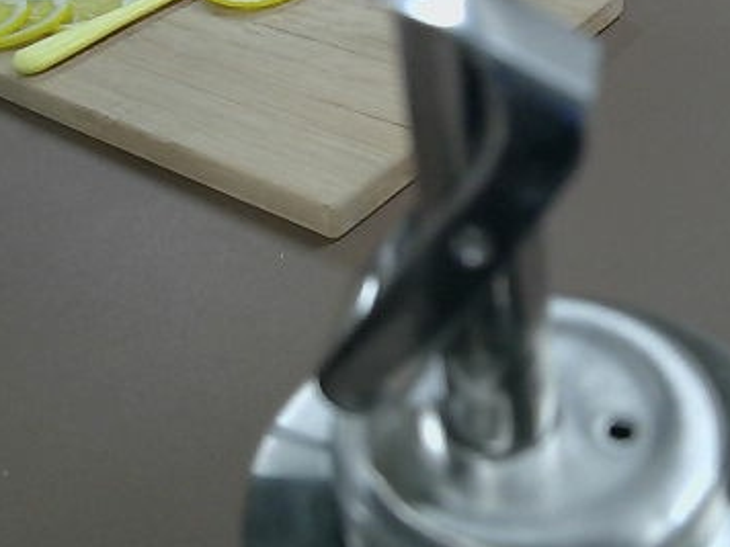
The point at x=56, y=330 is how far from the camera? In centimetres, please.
Approximately 36.7 centimetres.
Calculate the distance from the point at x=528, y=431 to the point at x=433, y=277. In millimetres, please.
I get 18 millimetres.
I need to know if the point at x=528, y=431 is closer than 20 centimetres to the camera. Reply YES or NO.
YES
